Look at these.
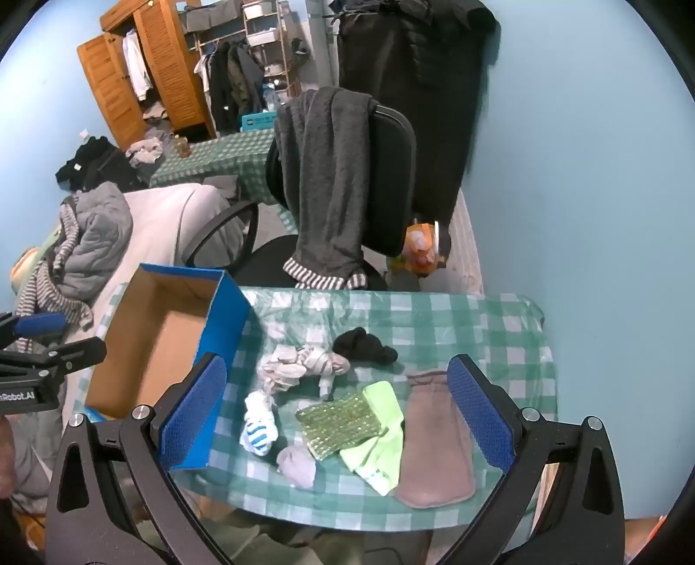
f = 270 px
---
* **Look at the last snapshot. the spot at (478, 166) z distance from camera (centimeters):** 80
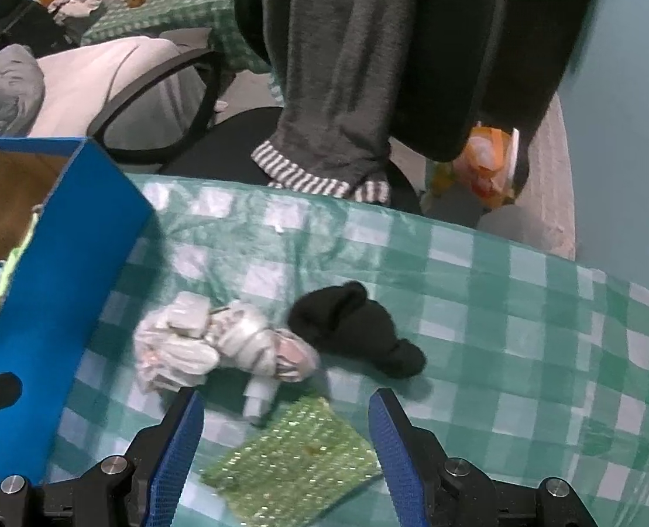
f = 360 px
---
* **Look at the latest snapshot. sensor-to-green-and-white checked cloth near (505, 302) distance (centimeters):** 26
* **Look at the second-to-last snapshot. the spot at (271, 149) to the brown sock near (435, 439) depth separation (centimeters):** 38
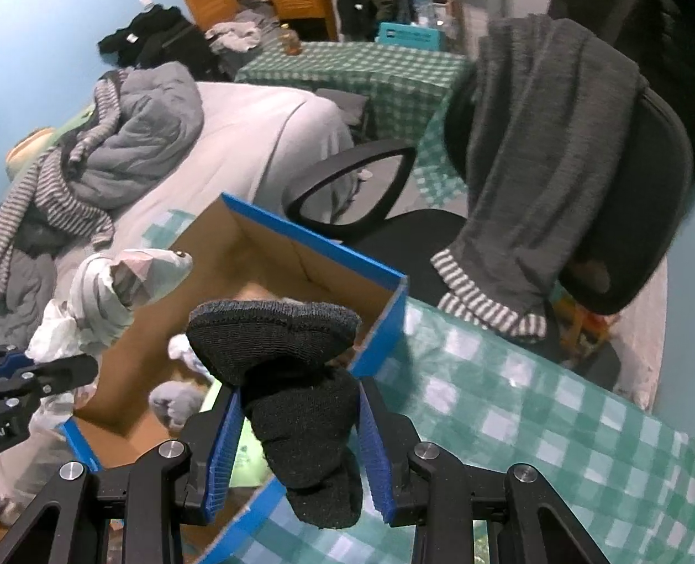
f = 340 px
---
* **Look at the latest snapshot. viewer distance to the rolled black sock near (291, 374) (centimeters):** 10
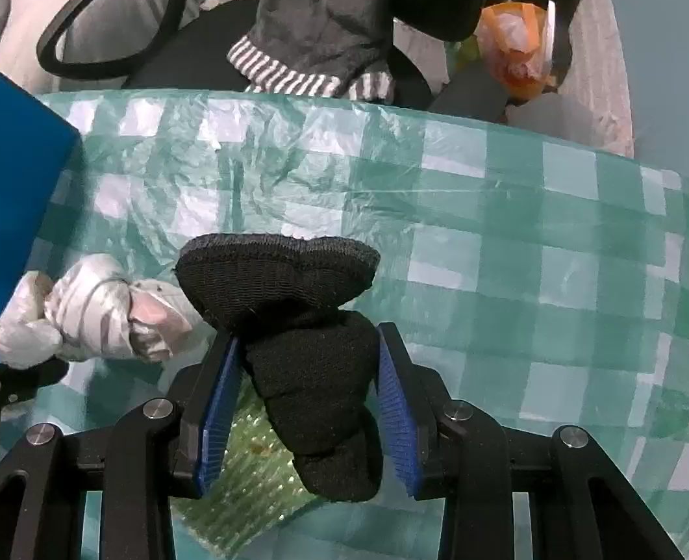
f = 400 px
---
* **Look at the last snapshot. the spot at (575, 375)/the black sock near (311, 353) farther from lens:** spot at (575, 375)
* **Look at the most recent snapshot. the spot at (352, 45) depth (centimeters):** 43
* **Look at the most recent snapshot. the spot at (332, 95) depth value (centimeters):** 43
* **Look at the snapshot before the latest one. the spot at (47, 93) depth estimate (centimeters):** 113
